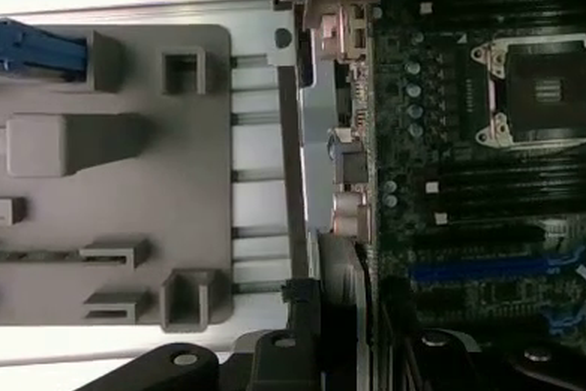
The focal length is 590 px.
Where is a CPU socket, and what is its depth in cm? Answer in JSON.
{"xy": [547, 78], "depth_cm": 39.3}
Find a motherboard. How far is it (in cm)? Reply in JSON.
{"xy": [558, 120], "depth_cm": 39.4}
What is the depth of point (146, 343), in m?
0.41
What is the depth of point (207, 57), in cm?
37.3
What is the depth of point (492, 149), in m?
0.39
